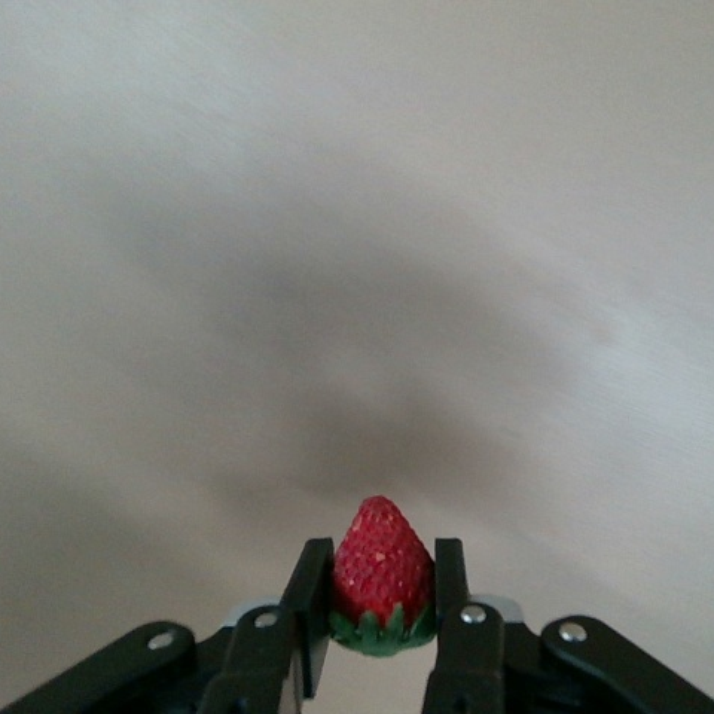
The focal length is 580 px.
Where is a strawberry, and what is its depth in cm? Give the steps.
Pixel: (383, 573)
Edges: (383, 497), (383, 655)
Span in the image = 655 - 497 = 158 px
Physical span: about 4.1 cm
Depth = focal length * physical span / span in the image = 580 * 4.1 / 158 = 15.1 cm
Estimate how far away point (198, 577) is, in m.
0.230
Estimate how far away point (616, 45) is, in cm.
19.7
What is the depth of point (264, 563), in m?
0.226
